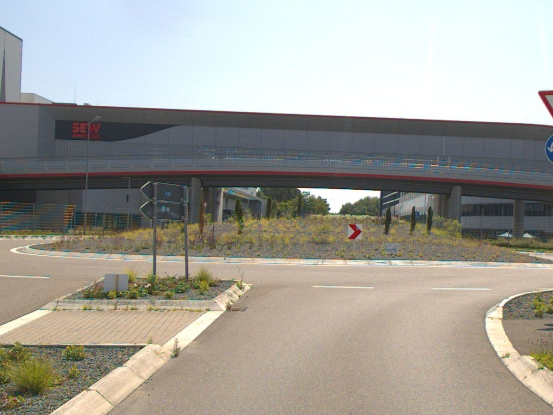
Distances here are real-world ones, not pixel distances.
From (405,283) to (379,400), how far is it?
12.3m

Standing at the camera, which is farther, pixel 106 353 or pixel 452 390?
pixel 106 353

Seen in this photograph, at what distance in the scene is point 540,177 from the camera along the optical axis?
221ft

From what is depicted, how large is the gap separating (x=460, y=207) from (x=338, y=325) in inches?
2405

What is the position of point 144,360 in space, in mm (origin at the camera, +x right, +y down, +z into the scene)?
(-1339, 1477, 7655)

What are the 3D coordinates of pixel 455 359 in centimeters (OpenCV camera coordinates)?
(203, 164, 826)

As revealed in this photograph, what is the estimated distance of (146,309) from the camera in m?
12.8

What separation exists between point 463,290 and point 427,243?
13920mm

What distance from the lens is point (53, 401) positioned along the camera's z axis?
236 inches

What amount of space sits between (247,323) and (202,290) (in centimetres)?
349

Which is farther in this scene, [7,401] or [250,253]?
[250,253]

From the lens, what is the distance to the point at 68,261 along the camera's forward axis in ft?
80.9

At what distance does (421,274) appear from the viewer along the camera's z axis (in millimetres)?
21373

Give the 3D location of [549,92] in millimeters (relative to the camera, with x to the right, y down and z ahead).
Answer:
(5091, -2043, 13605)

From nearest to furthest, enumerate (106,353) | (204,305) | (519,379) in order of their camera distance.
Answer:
(519,379), (106,353), (204,305)

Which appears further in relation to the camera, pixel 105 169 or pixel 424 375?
pixel 105 169

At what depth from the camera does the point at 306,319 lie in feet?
38.8

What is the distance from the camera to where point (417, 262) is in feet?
82.9

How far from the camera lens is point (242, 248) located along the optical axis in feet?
93.6

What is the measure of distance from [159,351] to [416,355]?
298cm

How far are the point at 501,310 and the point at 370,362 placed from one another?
521cm

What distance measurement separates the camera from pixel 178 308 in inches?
502

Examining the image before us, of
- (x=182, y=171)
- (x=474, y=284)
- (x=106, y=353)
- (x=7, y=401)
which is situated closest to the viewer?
(x=7, y=401)
